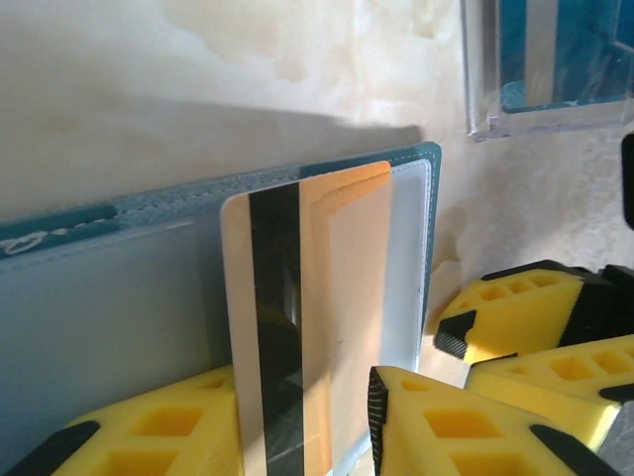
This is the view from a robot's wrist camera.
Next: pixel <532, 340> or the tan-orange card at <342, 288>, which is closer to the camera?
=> the tan-orange card at <342, 288>
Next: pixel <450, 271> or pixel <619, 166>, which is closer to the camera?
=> pixel <450, 271>
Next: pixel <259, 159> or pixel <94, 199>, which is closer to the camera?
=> pixel <94, 199>
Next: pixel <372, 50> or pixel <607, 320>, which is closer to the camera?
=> pixel <372, 50>
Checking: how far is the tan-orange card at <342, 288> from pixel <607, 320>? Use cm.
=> 14.2 centimetres
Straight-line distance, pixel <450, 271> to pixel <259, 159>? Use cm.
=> 11.2 centimetres
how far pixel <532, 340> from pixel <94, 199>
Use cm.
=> 17.4 centimetres
